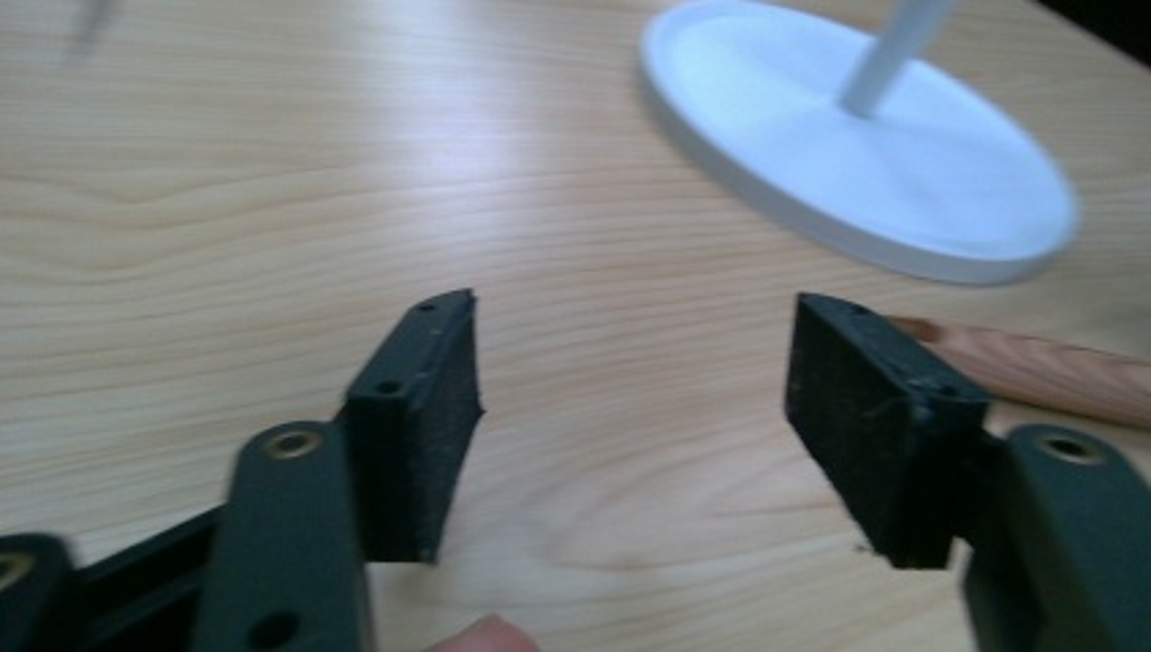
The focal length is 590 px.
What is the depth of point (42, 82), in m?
0.176
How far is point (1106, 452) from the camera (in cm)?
6.4
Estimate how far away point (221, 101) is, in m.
0.190
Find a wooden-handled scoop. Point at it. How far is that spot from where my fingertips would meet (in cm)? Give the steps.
Where the fingertips would meet: at (628, 336), depth ≈ 11.2 cm
Wooden-handled scoop: at (1041, 373), depth ≈ 17.2 cm
Forward = object depth − fingertip depth = 17.2 − 11.2 = 6.0 cm
Right of the fingertips ≈ 12.7 cm
Down from the fingertips ≈ 1.2 cm
Distance = √(forward² + right² + down²) = √(6.0² + 12.7² + 1.2²) = 14.1 cm
